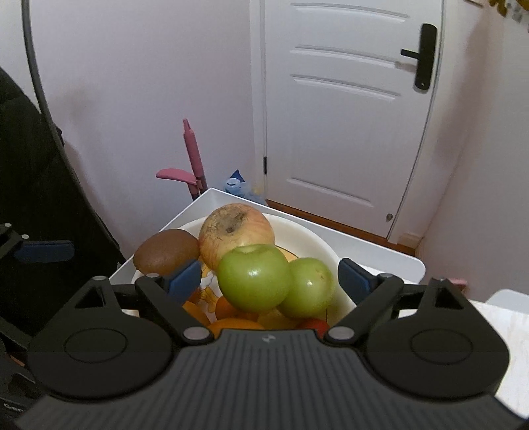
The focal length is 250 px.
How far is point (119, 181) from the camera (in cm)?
65.9
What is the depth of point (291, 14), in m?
0.827
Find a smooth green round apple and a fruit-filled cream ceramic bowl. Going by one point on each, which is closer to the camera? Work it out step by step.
Smooth green round apple: pixel (254, 275), depth ≈ 15.0 cm
Fruit-filled cream ceramic bowl: pixel (296, 240), depth ≈ 26.2 cm
Compare the depths: 15.0 < 26.2
Answer: smooth green round apple
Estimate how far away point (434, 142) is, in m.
0.858
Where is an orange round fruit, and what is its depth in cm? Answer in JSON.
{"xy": [201, 314], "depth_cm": 16.9}
